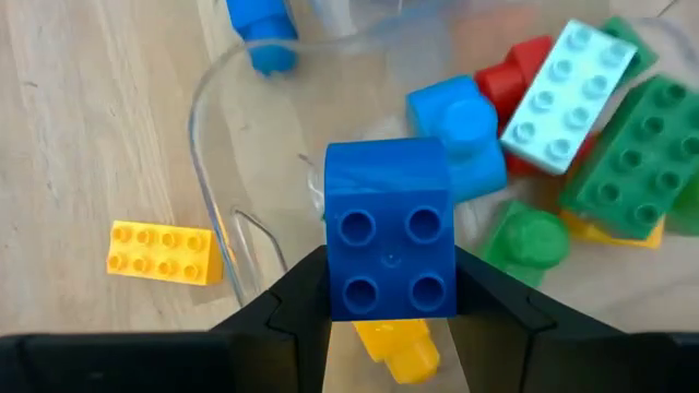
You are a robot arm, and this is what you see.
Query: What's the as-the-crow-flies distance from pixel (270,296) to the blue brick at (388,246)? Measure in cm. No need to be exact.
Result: That's roughly 3 cm.
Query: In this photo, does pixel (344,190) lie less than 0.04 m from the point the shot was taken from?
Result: no
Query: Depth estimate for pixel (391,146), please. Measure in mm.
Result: That's 91 mm.
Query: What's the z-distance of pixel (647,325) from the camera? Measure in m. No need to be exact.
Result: I'd estimate 0.18 m.
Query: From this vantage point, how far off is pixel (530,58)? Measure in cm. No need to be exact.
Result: Roughly 17 cm.
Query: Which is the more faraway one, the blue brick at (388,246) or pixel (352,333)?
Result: Probably pixel (352,333).
